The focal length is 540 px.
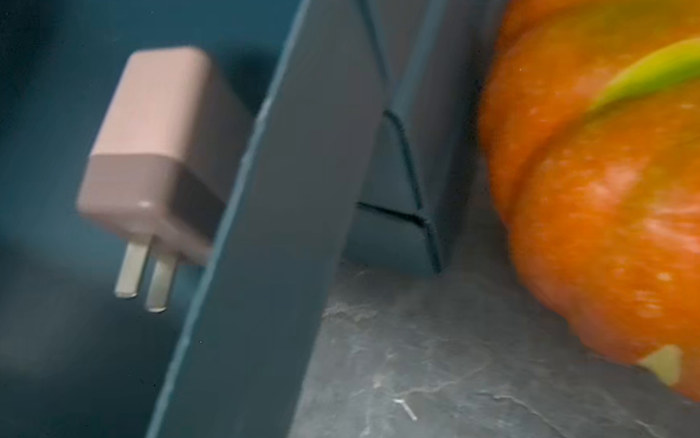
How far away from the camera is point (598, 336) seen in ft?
0.676

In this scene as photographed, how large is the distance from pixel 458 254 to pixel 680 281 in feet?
0.469

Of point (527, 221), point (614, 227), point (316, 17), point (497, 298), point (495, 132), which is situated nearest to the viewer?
point (316, 17)

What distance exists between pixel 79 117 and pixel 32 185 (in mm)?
28

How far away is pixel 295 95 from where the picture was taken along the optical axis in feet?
0.395

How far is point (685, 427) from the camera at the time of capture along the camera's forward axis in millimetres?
245

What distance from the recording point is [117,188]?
0.133m

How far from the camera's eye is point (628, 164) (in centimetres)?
17.4

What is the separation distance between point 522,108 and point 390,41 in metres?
0.075

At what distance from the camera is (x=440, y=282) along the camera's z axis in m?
0.302

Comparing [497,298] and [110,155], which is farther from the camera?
[497,298]

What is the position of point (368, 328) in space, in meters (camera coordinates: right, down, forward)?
(0.010, 0.056, 0.302)

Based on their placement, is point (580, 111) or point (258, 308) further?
point (580, 111)

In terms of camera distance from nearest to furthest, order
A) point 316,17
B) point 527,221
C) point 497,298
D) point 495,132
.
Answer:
point 316,17
point 527,221
point 495,132
point 497,298

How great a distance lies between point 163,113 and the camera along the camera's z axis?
0.450 feet

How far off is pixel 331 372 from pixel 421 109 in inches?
6.22

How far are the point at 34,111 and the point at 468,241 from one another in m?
0.219

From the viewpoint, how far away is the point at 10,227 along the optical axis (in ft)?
0.637

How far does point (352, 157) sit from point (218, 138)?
37 mm

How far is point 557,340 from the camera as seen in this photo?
0.898ft

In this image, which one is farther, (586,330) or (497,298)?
(497,298)

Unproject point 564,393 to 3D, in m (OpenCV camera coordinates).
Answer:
(0.104, 0.078, 0.263)

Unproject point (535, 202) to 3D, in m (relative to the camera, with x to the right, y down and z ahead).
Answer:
(0.069, -0.006, 0.200)
